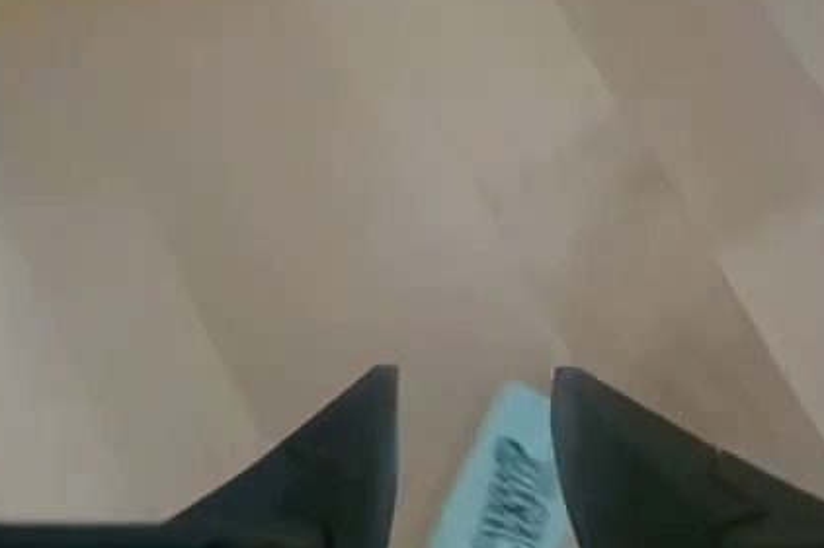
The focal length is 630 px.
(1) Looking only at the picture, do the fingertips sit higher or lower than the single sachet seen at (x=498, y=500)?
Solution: higher
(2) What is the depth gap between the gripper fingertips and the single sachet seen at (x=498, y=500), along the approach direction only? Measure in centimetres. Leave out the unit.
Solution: 5.3
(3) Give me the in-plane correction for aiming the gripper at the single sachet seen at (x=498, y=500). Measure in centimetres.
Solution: right 1.5 and down 6.4
